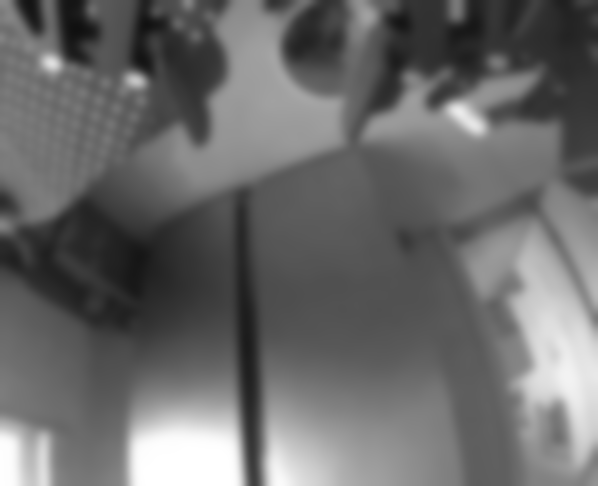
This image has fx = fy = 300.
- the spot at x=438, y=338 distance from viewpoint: 120.9 cm.
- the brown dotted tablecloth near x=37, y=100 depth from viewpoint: 10.8 cm.
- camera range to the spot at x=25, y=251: 66.3 cm.
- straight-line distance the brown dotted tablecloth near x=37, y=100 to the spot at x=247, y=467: 75.7 cm.
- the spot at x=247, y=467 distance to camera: 54.7 cm.
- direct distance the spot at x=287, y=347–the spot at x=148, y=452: 54.8 cm.
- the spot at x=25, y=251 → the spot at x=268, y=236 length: 83.2 cm.
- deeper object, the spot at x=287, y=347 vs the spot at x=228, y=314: The spot at x=228, y=314.
